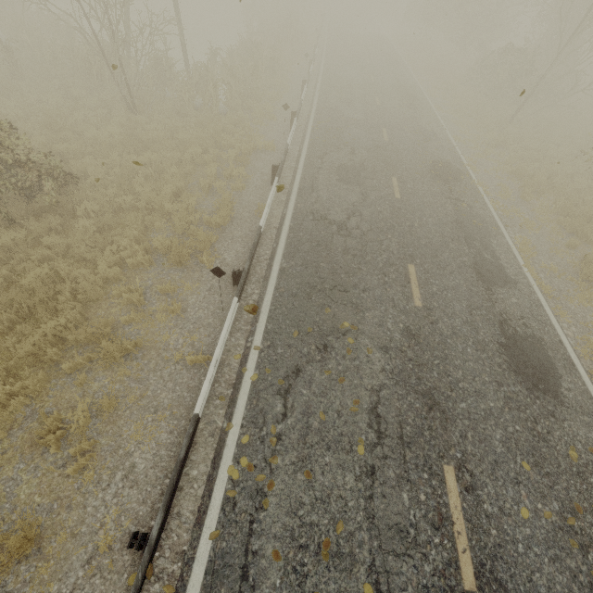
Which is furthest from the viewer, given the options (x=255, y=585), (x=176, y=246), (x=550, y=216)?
(x=550, y=216)

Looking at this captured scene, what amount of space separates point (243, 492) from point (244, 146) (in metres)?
11.5

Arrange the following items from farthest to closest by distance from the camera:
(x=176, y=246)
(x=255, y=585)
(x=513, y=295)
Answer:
1. (x=513, y=295)
2. (x=176, y=246)
3. (x=255, y=585)

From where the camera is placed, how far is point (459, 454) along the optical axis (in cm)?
510

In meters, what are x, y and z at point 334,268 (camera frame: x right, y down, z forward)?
(1.02, -0.75, 7.87)

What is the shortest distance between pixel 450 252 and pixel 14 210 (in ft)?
40.4

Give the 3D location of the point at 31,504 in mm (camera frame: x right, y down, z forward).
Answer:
(-3834, 3015, 4297)

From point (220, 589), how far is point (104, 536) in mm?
1738

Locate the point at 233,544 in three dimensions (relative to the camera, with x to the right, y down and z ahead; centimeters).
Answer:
(-87, 343, 411)

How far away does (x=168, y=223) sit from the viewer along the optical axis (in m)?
8.62

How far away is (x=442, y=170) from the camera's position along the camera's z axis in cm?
1252

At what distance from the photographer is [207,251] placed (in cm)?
791

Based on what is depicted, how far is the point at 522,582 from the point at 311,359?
434 centimetres

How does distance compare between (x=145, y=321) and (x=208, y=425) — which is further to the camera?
(x=145, y=321)

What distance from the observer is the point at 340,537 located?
422 cm

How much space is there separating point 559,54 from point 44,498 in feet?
83.3

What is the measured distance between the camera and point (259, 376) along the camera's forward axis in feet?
18.9

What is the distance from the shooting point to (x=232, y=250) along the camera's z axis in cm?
824

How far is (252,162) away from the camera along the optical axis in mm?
11656

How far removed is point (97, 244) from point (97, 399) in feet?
14.4

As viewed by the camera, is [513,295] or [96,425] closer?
[96,425]

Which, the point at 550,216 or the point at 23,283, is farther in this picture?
the point at 550,216

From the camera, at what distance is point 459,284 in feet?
26.0
